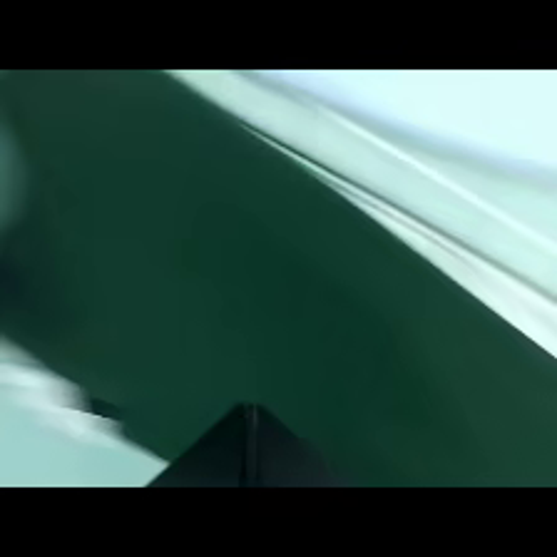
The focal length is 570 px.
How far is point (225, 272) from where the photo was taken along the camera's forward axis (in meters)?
0.382

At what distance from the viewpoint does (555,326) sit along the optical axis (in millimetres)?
389

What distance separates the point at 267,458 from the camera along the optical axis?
15.2 centimetres

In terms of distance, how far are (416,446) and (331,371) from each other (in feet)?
0.270

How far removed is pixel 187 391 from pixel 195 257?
0.097 meters

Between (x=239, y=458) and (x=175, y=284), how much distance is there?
23.7 centimetres

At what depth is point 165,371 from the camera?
402 mm

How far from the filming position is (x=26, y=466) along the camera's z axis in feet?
1.433

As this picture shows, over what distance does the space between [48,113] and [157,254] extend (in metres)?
0.111

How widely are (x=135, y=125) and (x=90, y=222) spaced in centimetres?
6.9

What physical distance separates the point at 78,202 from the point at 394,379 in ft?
0.800

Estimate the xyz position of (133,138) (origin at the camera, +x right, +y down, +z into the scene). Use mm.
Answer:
(-69, -109, 363)

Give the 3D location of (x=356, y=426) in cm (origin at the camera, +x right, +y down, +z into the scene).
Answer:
(8.1, 8.3, 40.2)

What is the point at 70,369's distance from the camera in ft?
1.331

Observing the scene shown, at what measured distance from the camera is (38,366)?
1.339ft

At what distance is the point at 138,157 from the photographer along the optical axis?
1.199 ft

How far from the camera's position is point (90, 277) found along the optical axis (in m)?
0.385

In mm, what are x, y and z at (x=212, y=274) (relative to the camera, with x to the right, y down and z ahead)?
(-20, -23, 382)
